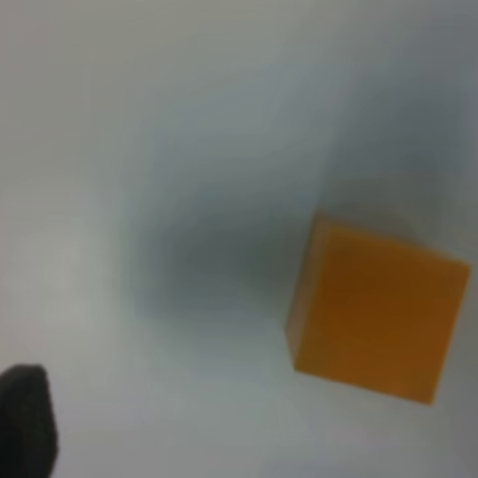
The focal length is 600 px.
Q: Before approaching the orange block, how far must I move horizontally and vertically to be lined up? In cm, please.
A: 2.5 cm right / 0.3 cm up
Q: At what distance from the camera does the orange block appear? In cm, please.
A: 15.2 cm
